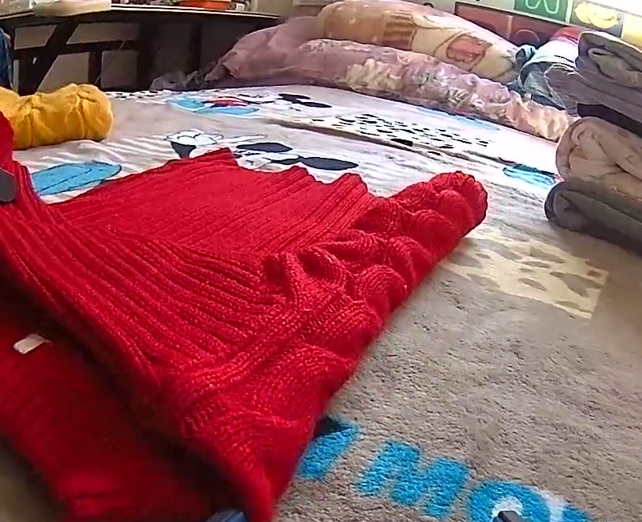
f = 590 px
Q1. Less than 300 millimeters from the camera: is that where point (608, 218) is? (yes/no)
A1. no

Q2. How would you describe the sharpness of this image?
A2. Slightly soft and grainy

Q3. What distance separates point (205, 21) from the camera? Answer in a sentence.
A3. The distance between the lens and point (205, 21) is 2085 millimeters.

Q4. please estimate depth for the bed at (534, 337)
Answer in a sentence.
A4. The bed at (534, 337) lies at roughly 297 millimeters from the camera.

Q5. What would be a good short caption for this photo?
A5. Laundry being folded on a bed

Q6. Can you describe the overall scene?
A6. A red knitted garment lies spread out on a bed with a grey patterned cover. A stack of folded fabric sits on the right, and a yellow bundle is on the left. Pillows or bedding with soft prints are piled toward the back.

Q7. how far away is point (532, 225) from the camera in this shot
Answer in a sentence.
A7. Seen from the camera, point (532, 225) lies at a depth of 501 millimeters.

